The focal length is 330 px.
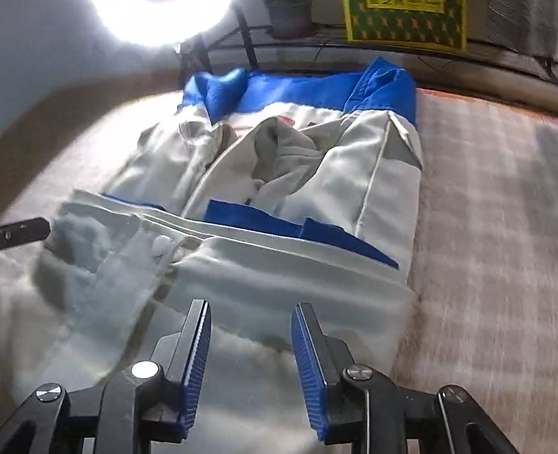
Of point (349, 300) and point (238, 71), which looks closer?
point (349, 300)

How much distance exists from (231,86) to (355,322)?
359 mm

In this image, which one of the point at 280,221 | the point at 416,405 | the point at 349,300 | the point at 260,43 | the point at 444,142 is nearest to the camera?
the point at 416,405

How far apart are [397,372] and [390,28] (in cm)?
82.9

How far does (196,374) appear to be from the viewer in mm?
85

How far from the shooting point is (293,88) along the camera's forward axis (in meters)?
0.376

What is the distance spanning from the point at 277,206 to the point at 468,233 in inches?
5.56

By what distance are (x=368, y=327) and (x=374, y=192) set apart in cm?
10.3

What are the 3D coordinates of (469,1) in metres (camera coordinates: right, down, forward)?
(0.497, -0.552, 0.557)

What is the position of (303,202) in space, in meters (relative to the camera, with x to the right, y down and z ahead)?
(0.017, -0.017, 0.225)

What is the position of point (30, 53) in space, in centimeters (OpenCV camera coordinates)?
(-179.6, -129.6, 160.1)

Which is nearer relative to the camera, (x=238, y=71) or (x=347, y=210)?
(x=347, y=210)

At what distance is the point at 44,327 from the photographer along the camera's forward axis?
18.3 centimetres

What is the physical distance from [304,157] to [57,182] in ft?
1.171

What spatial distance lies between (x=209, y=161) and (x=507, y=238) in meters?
0.244

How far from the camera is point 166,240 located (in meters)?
0.187

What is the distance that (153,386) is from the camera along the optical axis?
0.071 meters

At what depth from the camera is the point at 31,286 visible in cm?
21.2

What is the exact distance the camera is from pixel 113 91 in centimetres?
156.8

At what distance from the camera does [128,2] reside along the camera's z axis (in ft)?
1.491

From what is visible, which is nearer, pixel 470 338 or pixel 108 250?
pixel 470 338

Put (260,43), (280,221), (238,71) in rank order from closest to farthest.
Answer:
(280,221)
(238,71)
(260,43)

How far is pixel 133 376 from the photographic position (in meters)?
0.071
